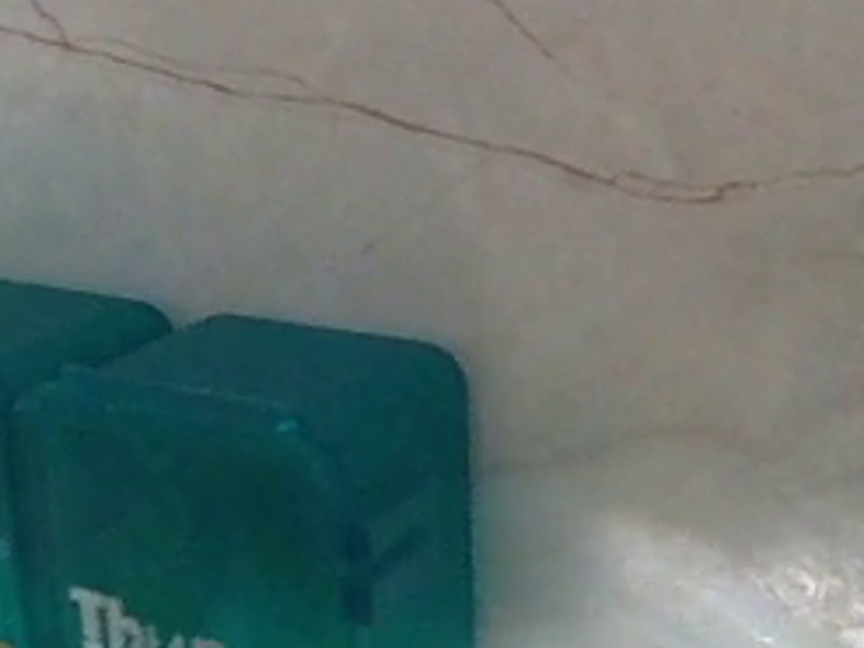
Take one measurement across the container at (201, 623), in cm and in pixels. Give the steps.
Physical size ≈ 3.4 cm
Edges: (34, 628), (471, 616)
Apparent size = √((471 - 34)² + (628 - 616)²) = 437 px
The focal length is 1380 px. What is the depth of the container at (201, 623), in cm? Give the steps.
Distance = focal length × physical size / apparent size = 1380 × 3.4 / 437 = 10.7 cm
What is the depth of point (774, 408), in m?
0.098
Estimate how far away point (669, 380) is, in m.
0.102
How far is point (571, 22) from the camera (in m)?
0.099
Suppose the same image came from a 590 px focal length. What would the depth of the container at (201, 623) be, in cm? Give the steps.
Distance = focal length × physical size / apparent size = 590 × 3.4 / 437 = 4.6 cm
